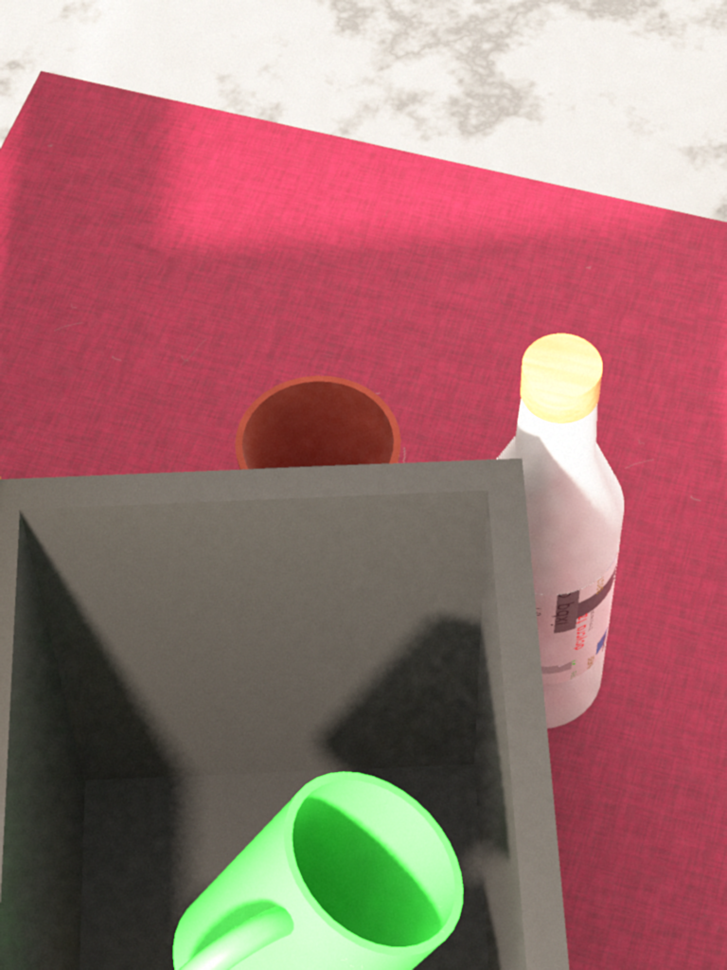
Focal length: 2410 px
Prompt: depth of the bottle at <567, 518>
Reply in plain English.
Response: 95.4 centimeters, roughly.

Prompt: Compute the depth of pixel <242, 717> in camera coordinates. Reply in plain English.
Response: Depth: 102.5 centimeters.

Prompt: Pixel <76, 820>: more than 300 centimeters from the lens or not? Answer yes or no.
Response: no

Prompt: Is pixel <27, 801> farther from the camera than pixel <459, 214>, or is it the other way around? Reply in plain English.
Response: Pixel <459, 214> is further.

